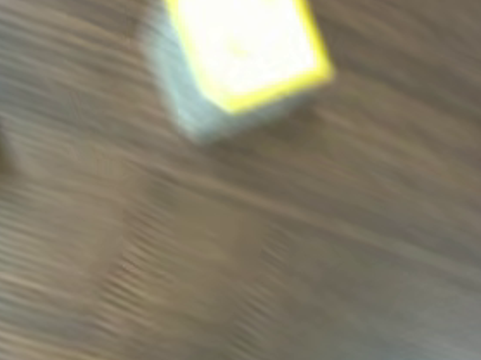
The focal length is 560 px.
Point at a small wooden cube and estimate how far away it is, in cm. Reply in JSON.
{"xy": [234, 45], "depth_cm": 12.7}
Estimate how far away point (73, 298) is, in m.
0.145
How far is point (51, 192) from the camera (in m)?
0.145
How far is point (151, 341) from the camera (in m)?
0.148
